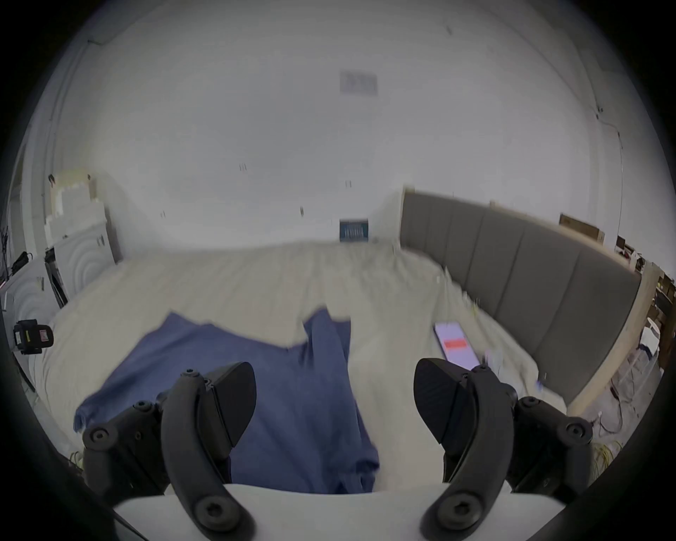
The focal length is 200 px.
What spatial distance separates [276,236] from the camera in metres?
1.164

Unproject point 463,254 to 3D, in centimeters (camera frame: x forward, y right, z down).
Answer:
(62.2, 44.3, -6.1)

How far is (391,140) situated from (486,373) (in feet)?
4.204

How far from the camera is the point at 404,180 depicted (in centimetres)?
112.5

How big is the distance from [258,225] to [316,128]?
66.1 centimetres

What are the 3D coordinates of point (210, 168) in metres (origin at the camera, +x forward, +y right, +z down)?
(0.925, -0.757, -0.610)

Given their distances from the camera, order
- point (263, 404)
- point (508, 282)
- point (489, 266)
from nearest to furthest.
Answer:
point (263, 404) → point (508, 282) → point (489, 266)

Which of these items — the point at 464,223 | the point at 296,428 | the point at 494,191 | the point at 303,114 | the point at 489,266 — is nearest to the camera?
the point at 296,428

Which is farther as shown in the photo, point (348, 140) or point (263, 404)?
point (348, 140)

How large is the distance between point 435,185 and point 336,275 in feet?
3.079

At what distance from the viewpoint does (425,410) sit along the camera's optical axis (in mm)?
84

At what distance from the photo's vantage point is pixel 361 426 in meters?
0.295

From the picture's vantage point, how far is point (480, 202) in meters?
1.235

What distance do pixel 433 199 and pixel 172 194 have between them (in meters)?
1.513

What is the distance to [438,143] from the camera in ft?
3.382

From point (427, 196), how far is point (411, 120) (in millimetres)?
572

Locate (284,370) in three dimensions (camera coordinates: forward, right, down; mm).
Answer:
(400, -119, 221)

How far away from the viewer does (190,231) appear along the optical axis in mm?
1054

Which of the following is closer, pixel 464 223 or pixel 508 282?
pixel 508 282

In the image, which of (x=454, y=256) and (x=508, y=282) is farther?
(x=454, y=256)

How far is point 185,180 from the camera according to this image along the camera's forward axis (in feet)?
3.010

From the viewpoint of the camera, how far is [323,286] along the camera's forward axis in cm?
74.3

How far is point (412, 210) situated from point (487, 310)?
68.3 cm
